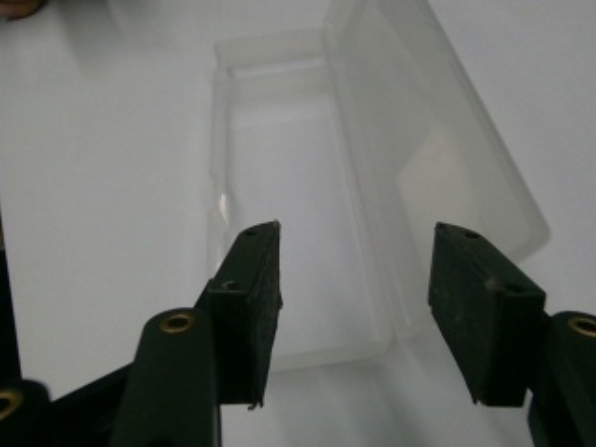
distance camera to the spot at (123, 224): 219 mm
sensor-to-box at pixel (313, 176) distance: 223 mm
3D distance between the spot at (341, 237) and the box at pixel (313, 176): 43 mm
